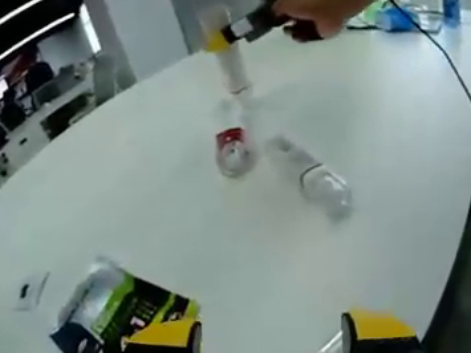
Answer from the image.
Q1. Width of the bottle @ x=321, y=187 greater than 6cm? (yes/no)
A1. No

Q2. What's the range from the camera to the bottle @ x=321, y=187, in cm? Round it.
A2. 25

